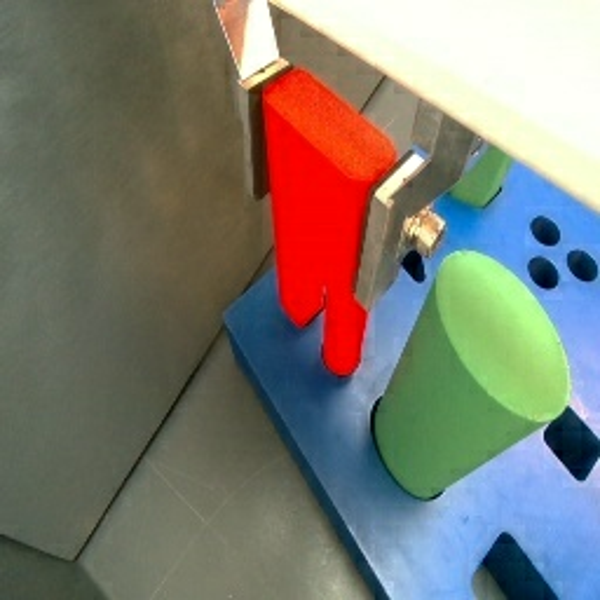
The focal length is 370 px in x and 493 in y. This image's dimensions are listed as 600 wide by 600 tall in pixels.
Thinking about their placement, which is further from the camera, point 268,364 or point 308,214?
point 268,364

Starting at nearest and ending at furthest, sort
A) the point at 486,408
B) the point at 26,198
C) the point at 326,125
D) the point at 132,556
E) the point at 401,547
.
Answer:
the point at 486,408, the point at 326,125, the point at 401,547, the point at 26,198, the point at 132,556

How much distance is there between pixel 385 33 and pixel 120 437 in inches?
8.61

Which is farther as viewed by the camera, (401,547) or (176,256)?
(176,256)

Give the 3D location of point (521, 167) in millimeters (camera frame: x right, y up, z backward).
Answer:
(164, 73, -261)

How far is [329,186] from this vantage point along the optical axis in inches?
4.86

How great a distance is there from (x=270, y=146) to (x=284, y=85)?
17 millimetres

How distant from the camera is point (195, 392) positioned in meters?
0.252

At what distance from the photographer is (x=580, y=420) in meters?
0.193

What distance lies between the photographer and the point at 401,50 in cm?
7.5

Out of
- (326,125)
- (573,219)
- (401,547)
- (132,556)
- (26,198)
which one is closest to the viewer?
(326,125)

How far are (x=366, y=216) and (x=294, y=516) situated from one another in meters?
0.158

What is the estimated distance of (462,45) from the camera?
6.8 cm

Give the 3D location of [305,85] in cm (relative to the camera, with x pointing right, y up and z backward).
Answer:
(0.5, 6.0, -13.5)

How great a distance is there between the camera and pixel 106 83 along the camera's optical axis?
213mm

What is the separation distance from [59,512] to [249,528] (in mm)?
107

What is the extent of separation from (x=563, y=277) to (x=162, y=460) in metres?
0.266

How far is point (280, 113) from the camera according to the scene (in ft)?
0.421

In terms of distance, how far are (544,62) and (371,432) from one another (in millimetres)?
154

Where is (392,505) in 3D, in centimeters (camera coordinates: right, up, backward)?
(4.9, -7.4, -17.8)

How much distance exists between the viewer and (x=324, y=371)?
0.671 ft

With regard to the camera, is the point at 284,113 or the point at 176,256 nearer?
the point at 284,113

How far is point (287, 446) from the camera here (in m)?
0.231
